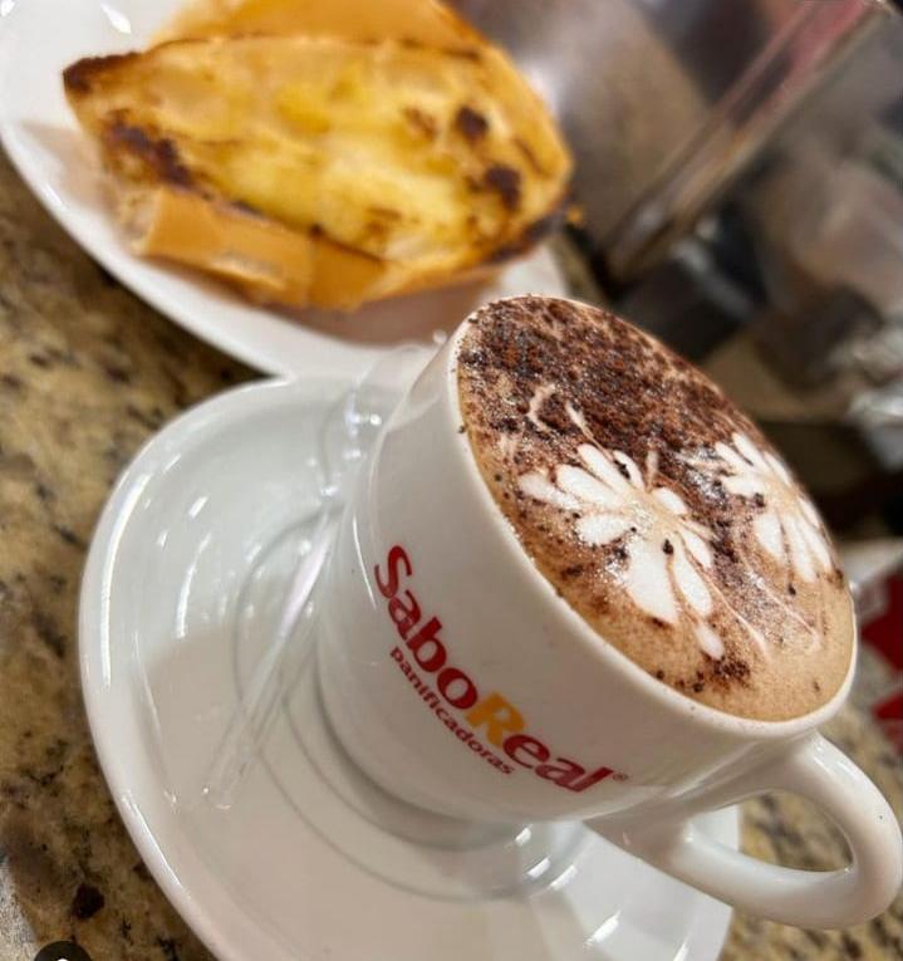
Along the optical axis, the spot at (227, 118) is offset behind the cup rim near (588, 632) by 139 millimetres.
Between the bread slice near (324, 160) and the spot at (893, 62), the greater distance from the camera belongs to the spot at (893, 62).
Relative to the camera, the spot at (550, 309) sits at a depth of 284 millimetres.
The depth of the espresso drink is 258 millimetres.
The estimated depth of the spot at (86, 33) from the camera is 379 millimetres.
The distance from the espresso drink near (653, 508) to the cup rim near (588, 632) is 30 millimetres.
